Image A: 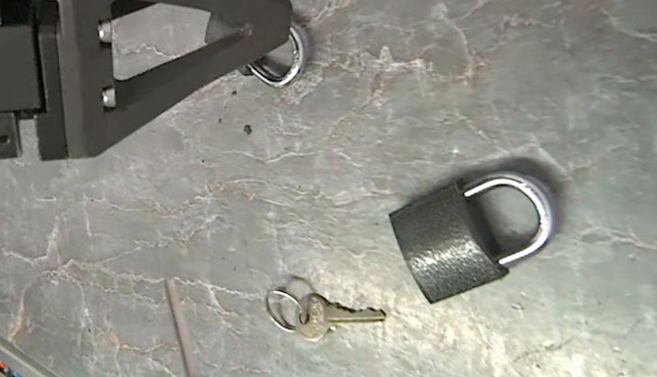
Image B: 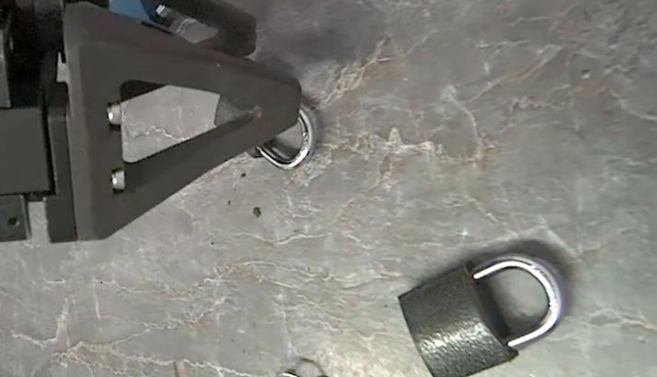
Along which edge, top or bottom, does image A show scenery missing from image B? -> bottom
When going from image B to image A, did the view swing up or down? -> down
